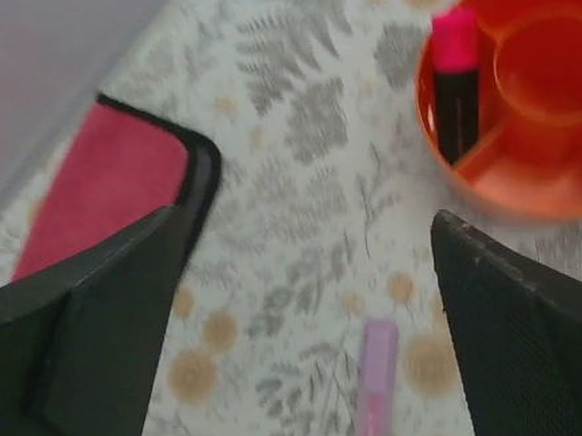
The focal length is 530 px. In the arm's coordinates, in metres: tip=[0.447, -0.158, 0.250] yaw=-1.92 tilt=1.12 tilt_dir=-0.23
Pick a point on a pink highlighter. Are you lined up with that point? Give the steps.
Pink highlighter: at (455, 83)
Spot straight below the gripper: (389, 254)
Gap right in the image ≈ 0.049 m
Gap up in the image ≈ 0.091 m
Image right, in the arm's axes = (cos(yaw), sin(yaw)) = (cos(-1.92), sin(-1.92)) = (-0.342, -0.940)
Image up, in the arm's axes = (-sin(yaw), cos(yaw)) = (0.940, -0.342)
Move = gap right × image right + gap up × image up = 0.049 × (-0.342, -0.940) + 0.091 × (0.940, -0.342) = (0.069, -0.077) m
New position = tip + move = (0.447, -0.158) + (0.069, -0.077) = (0.516, -0.235) m
Length of the move = √(0.069² + (-0.077)²) = 0.103 m
Lined up (within 0.02 m)? 0.103 ≥ 0.02, so no
